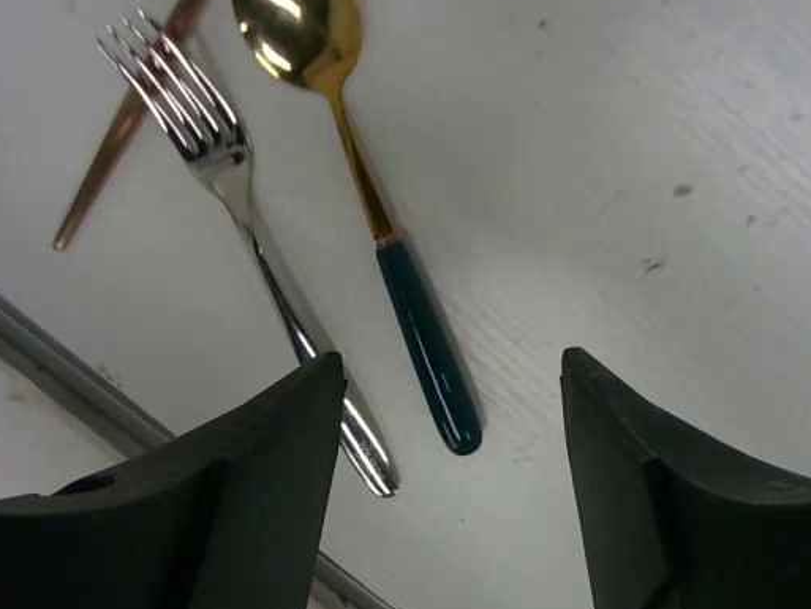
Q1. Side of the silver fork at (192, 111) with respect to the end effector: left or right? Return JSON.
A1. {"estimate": "left"}

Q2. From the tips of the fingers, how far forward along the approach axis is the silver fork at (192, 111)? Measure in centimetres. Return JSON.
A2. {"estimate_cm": 10.5}

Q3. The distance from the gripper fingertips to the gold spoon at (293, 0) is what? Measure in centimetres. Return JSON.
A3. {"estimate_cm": 12.6}

